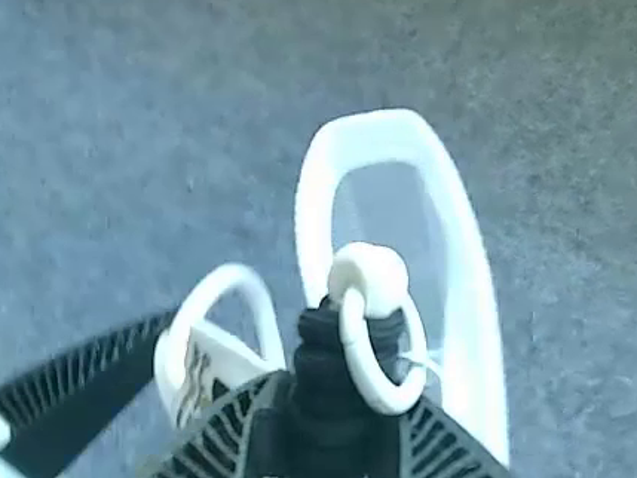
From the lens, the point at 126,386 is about 210 millimetres away.
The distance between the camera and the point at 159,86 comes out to 485 millimetres.
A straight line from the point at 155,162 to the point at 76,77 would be 107 millimetres long.
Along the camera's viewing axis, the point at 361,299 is 122 millimetres out.
